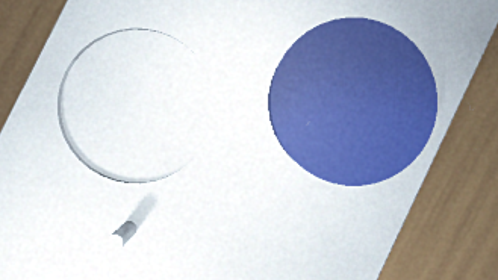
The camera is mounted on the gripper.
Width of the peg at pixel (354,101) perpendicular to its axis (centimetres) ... 5.1
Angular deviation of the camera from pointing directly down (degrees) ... 2
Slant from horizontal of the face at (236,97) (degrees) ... 0
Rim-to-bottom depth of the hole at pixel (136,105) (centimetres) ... 0.5
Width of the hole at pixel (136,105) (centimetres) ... 5.1
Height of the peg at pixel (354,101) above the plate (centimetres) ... 2.1
